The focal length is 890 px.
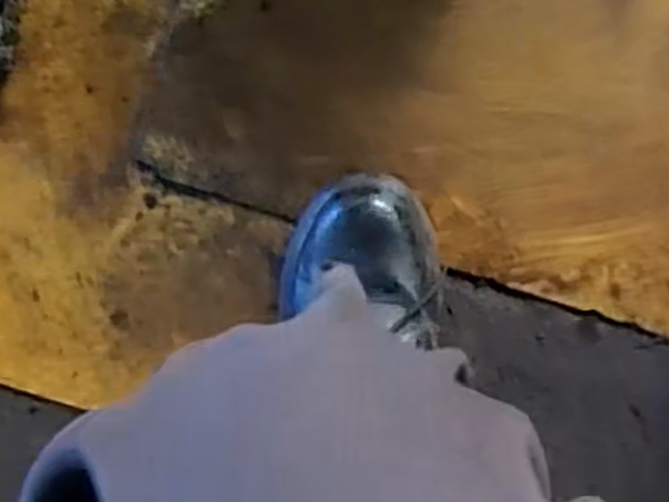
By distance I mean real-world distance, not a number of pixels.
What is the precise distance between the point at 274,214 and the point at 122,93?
14.7cm

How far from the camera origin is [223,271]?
2.217ft

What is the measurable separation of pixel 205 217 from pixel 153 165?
0.055 m

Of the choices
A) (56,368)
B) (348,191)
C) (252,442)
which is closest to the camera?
(252,442)

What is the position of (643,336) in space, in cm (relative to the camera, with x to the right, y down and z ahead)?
(22.3, 6.1, 64.2)

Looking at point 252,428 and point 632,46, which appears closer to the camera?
point 252,428

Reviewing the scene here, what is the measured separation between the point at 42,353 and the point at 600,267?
1.357 feet

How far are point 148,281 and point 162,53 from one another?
169 millimetres

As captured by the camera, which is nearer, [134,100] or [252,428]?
[252,428]

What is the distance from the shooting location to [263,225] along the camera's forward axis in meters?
0.665

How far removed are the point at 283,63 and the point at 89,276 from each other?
0.713ft

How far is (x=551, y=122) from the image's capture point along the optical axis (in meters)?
0.637

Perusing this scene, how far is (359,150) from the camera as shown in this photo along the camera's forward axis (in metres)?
0.652

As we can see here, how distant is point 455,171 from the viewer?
0.647m

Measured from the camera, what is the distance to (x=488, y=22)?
631mm

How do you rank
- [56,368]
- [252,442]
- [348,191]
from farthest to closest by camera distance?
[56,368] > [348,191] > [252,442]

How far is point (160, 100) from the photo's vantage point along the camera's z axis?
663 millimetres

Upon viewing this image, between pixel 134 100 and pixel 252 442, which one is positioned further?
pixel 134 100

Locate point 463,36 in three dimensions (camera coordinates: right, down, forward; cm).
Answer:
(9.5, -15.7, 63.7)

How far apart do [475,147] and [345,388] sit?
1.543ft

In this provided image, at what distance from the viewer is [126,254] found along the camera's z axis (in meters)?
0.676

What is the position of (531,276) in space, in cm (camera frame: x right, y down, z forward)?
(14.3, 1.8, 64.6)

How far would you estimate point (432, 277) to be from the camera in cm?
62.5
